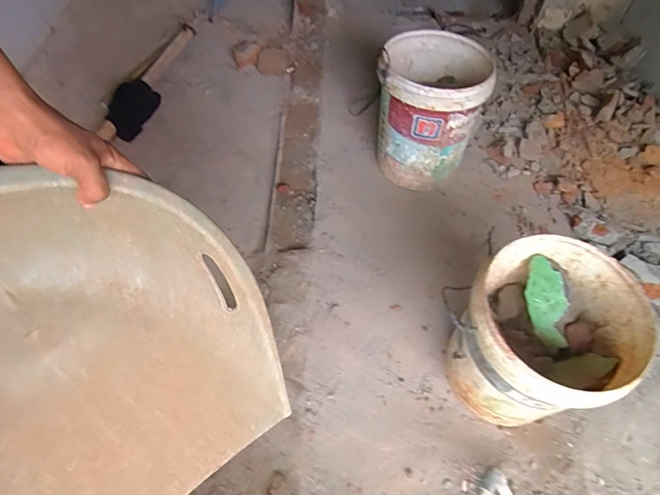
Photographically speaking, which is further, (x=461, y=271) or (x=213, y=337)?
(x=461, y=271)

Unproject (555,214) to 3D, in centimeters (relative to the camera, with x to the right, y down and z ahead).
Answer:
(68.4, -10.1, 121.7)

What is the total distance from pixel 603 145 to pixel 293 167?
3.382ft

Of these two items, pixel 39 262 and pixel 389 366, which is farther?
pixel 389 366

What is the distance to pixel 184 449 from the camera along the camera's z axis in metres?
0.54

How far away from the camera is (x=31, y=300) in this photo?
51.4 cm

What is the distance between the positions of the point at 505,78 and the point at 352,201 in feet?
2.79

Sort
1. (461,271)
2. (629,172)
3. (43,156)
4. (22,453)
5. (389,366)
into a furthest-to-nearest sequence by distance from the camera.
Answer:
(629,172), (461,271), (389,366), (22,453), (43,156)

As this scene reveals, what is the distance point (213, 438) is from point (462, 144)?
965mm

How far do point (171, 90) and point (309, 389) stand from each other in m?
1.16

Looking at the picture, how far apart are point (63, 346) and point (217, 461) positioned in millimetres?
230

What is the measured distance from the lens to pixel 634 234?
1.16 m

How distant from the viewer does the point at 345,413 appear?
0.93 metres

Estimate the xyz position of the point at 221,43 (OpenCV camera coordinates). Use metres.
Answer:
(-0.412, -0.785, 1.663)

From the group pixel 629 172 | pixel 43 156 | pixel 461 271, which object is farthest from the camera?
pixel 629 172

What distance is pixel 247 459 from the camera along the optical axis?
87.9 cm

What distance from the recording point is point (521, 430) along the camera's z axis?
2.997ft

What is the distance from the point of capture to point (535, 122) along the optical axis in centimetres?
138.6

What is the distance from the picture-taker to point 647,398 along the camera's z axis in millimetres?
942

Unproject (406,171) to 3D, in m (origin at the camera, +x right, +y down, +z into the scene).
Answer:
(0.227, -0.221, 1.216)

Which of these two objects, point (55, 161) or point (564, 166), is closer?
point (55, 161)

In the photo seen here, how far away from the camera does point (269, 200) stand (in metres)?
1.27

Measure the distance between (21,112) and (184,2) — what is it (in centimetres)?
165.3
